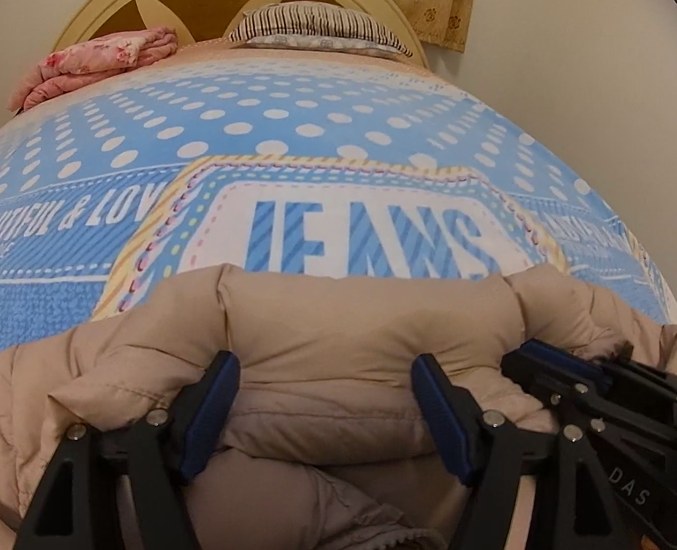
Check which of the spot at (243,248) and the spot at (250,122) is farther from the camera.
(a) the spot at (250,122) (b) the spot at (243,248)
a
How much is the distance from the spot at (444,457) to the spot at (219,105)?
(a) 400 millimetres (b) 584 millimetres (c) 852 millimetres
a
the spot at (260,110) further than 200 millimetres from cam
(a) No (b) Yes
b
So is the spot at (448,38) further from the camera than 2300 millimetres, would you say?
(a) No (b) Yes
a
Tell me the distance from the camera to the spot at (366,134).
(a) 61 millimetres (b) 133 millimetres (c) 293 millimetres
c
Can you tell how far the spot at (444,457) is from the camera?
(a) 100 millimetres (b) 71 millimetres
b
Estimate depth: the spot at (219,105).
(a) 312 millimetres (b) 152 millimetres
a
